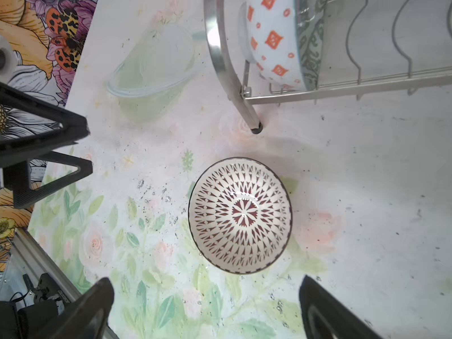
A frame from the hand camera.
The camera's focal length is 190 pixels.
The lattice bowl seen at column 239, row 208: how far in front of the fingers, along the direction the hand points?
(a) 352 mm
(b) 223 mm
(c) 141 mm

(c)

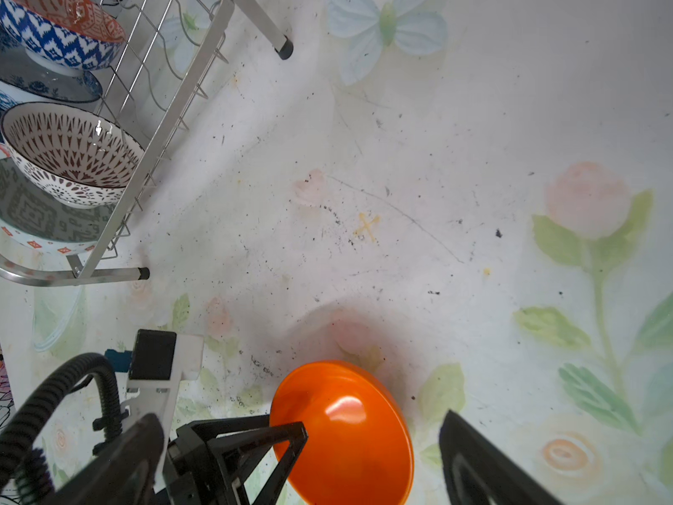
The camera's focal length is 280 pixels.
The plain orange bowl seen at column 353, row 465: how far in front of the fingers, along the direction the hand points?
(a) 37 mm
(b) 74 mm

(b)

